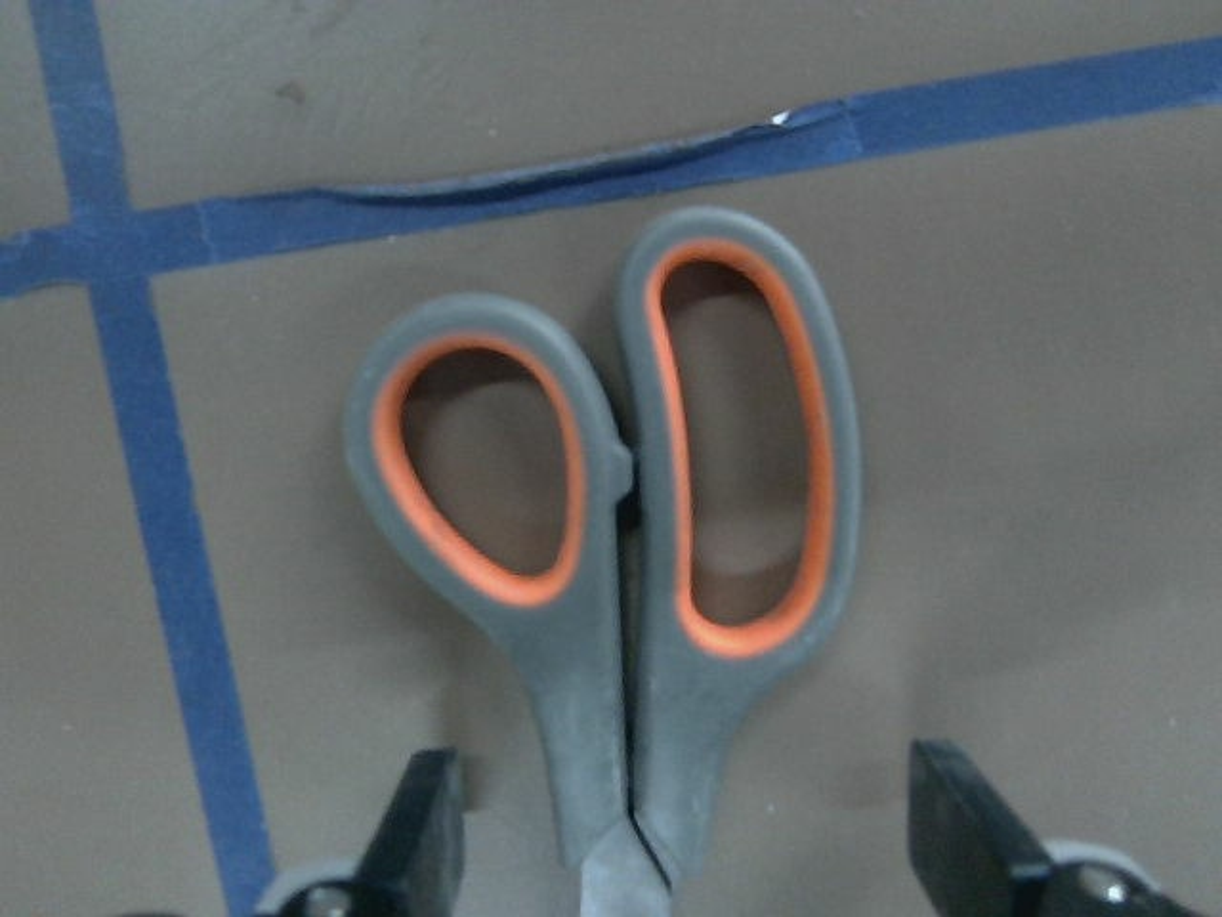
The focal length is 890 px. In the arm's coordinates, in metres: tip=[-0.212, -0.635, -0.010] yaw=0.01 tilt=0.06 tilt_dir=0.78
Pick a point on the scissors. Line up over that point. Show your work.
Scissors: pixel (669, 679)
Where the gripper would land: (680, 781)
Gap right in the picture ≈ -0.004 m
Gap up in the picture ≈ 0.025 m
Picture right, in the arm's axes = (cos(yaw), sin(yaw)) = (cos(0.01), sin(0.01)) = (1.000, 0.010)
Picture up, in the arm's axes = (-sin(yaw), cos(yaw)) = (-0.010, 1.000)
Move = gap right · picture right + gap up · picture up = -0.004 · (1.000, 0.010) + 0.025 · (-0.010, 1.000) = (-0.004, 0.025) m
Target = tip + move = (-0.212, -0.635) + (-0.004, 0.025) = (-0.216, -0.610) m
Distance to move = √((-0.004)² + 0.025²) = 0.025 m
Lined up before moving (within 0.02 m)? 0.025 ≥ 0.02, so no
